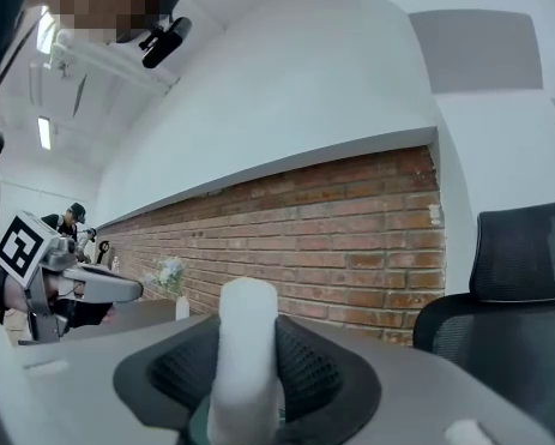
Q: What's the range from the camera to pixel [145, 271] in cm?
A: 124.7 centimetres.
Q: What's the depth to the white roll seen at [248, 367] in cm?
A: 8.8 centimetres.
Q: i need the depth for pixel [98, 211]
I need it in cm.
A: 246.2 centimetres.
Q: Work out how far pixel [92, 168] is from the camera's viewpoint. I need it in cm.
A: 263.6 centimetres.
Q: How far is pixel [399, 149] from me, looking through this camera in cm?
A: 53.3 centimetres.
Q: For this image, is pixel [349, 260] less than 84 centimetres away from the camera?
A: Yes.
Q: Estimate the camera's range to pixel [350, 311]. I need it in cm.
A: 52.5 centimetres.
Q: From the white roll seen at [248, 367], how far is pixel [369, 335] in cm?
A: 55.7 centimetres.
